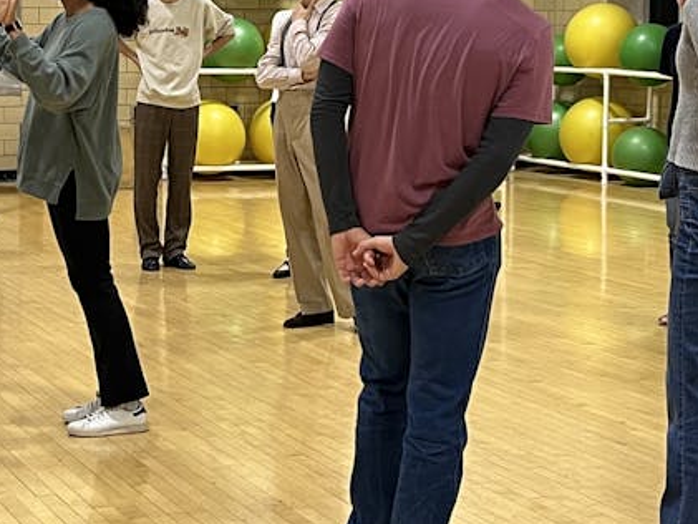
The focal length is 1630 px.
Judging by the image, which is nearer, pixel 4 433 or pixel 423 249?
pixel 423 249

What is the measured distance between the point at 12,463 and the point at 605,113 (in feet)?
28.6

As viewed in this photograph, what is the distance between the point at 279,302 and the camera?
7.63 meters

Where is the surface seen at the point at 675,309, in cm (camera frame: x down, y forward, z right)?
(10, 373, 73)

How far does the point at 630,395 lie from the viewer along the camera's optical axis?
5.93 meters

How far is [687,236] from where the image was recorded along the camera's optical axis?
12.1 feet

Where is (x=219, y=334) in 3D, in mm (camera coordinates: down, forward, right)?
(301, 6879, -543)

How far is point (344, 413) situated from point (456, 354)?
215cm

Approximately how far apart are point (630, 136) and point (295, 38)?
612cm

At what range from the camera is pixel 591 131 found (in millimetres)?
13033

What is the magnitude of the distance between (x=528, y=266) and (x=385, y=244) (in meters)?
5.65

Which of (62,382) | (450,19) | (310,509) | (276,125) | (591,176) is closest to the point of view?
(450,19)

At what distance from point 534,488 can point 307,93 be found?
2672 millimetres

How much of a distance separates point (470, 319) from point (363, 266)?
0.26m

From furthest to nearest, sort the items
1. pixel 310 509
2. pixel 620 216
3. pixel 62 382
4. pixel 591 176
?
pixel 591 176 → pixel 620 216 → pixel 62 382 → pixel 310 509

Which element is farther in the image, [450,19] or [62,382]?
[62,382]

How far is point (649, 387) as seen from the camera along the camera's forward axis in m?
6.06

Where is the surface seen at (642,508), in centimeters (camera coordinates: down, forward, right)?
(67, 459, 80)

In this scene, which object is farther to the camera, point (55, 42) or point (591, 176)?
point (591, 176)

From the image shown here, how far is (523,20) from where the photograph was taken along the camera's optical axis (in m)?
3.38

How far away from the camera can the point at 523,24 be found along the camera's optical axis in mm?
3376

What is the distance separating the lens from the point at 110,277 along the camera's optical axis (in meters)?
5.11

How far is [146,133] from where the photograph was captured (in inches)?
335
